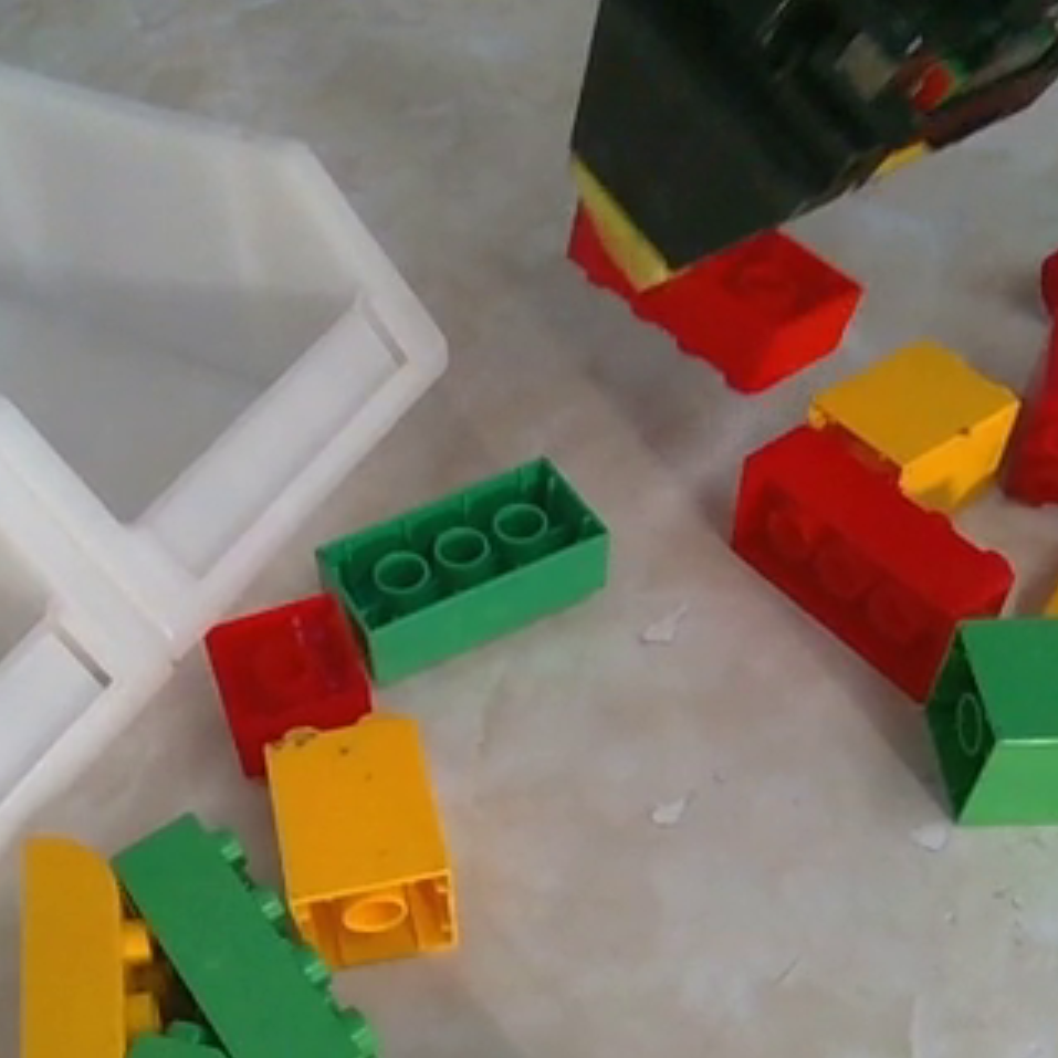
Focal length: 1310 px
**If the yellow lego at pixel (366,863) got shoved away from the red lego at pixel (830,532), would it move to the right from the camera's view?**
no

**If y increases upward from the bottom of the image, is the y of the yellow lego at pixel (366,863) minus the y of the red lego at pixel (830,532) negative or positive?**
negative

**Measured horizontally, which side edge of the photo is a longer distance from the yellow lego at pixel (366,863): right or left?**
right

